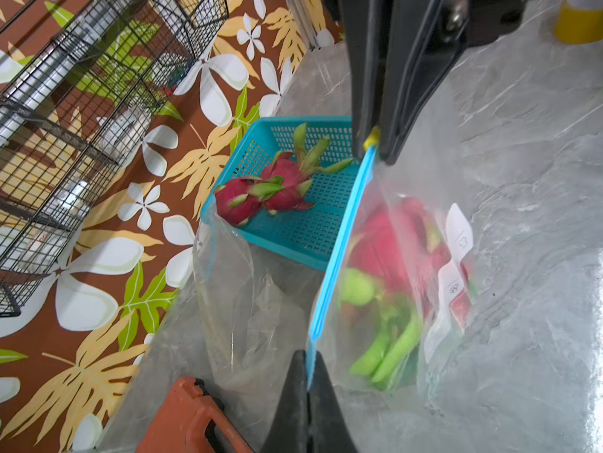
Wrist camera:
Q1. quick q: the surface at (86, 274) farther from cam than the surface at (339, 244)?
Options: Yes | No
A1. Yes

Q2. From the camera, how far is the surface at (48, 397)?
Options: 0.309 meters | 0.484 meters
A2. 0.484 meters

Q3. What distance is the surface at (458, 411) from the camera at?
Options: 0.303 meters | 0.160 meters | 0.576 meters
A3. 0.303 meters

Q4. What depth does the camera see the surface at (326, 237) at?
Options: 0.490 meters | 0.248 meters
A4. 0.490 meters

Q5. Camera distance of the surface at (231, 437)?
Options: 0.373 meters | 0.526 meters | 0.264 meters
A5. 0.373 meters

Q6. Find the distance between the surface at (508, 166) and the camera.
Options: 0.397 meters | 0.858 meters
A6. 0.397 meters

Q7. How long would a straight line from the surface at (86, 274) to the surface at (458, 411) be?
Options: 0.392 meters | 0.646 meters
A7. 0.646 meters

